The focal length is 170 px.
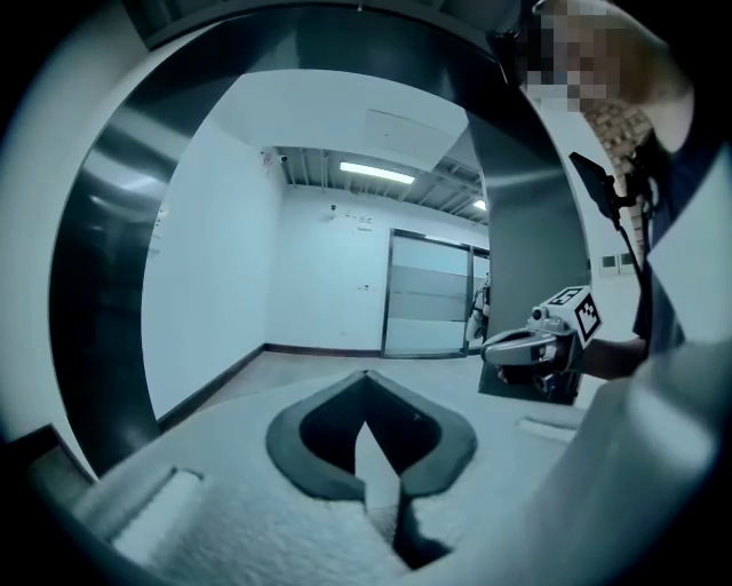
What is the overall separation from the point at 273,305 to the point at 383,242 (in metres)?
2.444

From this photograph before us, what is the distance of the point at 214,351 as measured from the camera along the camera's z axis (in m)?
1.405

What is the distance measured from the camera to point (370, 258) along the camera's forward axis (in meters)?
3.323

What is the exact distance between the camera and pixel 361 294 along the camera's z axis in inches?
128.46

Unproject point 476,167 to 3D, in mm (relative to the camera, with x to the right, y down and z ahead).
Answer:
(1550, -1690, 1874)

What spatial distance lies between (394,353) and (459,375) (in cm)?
129.8

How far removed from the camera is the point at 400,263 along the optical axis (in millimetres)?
3453

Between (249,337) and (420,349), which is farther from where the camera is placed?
(420,349)

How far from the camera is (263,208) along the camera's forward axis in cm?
229.6

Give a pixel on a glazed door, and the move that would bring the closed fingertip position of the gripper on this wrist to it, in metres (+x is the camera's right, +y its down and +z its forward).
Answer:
(428, 302), offset (1.323, 0.250, 3.408)

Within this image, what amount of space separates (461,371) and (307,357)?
277.7 cm

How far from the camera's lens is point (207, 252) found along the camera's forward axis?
1.238 meters

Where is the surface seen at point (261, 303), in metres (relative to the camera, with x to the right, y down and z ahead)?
(-1.775, 0.265, 2.685)

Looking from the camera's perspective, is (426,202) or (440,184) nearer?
(440,184)

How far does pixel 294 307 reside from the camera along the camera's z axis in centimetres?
304.6

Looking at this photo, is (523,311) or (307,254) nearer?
(523,311)

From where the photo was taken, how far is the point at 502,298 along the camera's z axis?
26.34 inches

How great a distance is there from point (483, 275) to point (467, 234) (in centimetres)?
110.1
